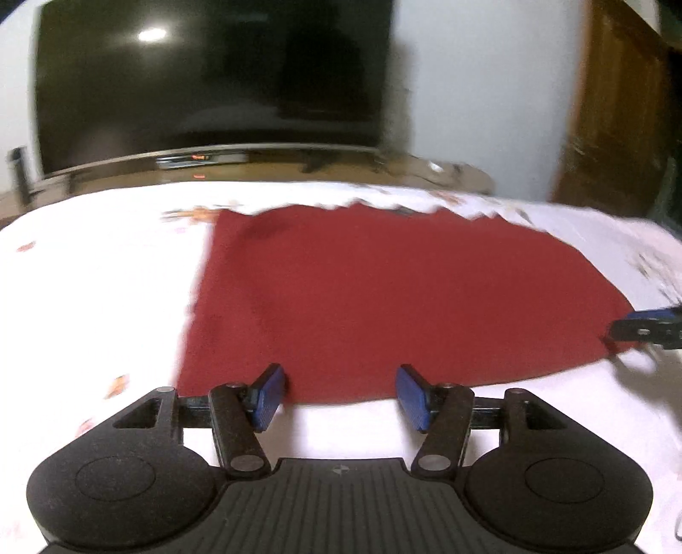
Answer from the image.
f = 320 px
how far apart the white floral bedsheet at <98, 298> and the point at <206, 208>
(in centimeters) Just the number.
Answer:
19.6
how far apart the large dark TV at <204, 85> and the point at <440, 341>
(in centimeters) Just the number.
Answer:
92.9
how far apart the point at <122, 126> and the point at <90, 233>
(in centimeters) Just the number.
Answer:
72.7
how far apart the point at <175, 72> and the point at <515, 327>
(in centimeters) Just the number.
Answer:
101.1
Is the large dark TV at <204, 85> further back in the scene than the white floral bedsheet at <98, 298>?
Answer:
yes
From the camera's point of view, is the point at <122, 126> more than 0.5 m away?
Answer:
yes
